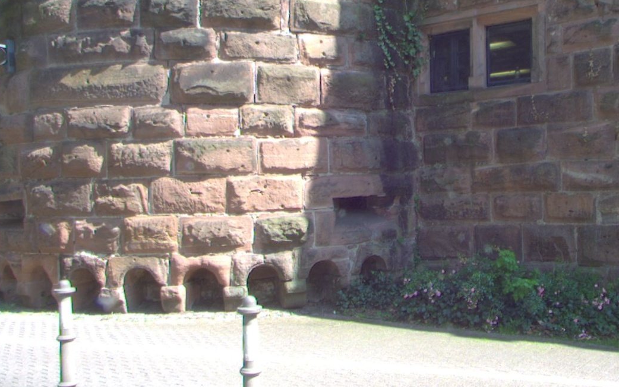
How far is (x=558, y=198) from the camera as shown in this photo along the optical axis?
6.73 meters

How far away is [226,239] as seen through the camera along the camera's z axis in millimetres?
7011

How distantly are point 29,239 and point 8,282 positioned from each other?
3.55 ft

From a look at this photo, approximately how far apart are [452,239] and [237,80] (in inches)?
131

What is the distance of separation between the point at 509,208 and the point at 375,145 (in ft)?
6.21

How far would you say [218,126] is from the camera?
707cm

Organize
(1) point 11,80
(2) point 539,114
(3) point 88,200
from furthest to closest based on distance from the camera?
(1) point 11,80 > (3) point 88,200 > (2) point 539,114

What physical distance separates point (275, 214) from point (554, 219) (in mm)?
3377

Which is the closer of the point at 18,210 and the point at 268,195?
the point at 268,195

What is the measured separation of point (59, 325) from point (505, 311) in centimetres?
481

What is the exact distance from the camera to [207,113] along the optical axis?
7.05m

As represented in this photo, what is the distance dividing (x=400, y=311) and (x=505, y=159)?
2283 millimetres

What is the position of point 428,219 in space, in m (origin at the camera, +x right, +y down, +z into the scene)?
(1.63, 0.34, 7.90)

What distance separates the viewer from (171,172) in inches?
279

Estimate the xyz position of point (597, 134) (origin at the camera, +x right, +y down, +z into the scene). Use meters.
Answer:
(3.36, -0.67, 6.42)

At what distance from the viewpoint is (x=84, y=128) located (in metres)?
7.26

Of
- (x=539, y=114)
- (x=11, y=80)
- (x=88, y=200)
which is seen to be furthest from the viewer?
(x=11, y=80)

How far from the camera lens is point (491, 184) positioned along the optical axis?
724cm

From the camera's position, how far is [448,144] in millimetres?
7637

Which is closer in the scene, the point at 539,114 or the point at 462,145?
the point at 539,114

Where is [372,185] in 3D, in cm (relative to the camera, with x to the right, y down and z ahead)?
(82, -11, 756)

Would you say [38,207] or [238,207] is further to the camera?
[38,207]

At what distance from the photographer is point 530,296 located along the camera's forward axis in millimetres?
5807
